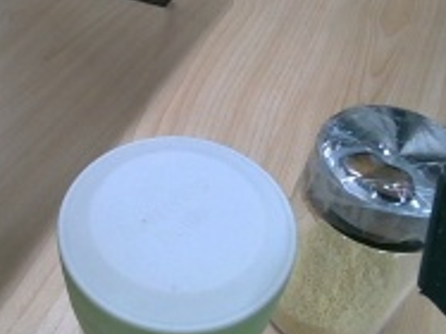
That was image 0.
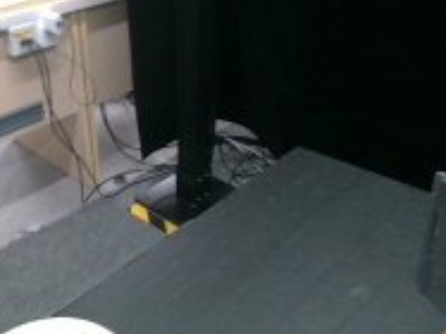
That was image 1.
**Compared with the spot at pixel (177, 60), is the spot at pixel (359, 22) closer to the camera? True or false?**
true

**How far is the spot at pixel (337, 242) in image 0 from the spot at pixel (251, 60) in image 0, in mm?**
~298 mm

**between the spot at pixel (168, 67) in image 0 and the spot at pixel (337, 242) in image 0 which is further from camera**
the spot at pixel (168, 67) in image 0

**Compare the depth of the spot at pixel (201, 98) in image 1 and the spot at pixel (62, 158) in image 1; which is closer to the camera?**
the spot at pixel (201, 98) in image 1

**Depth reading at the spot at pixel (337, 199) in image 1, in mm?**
~635 mm

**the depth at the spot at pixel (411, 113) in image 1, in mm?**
~1266 mm

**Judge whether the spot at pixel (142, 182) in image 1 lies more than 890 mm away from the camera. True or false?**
true

